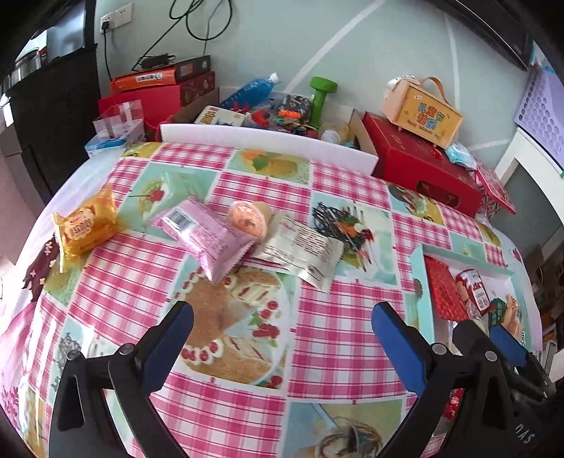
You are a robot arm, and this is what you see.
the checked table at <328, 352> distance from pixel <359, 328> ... 1.6 inches
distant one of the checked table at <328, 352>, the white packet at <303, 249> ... the white packet
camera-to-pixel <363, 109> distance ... 20.3 inches
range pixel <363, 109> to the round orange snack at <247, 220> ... 21.6 inches
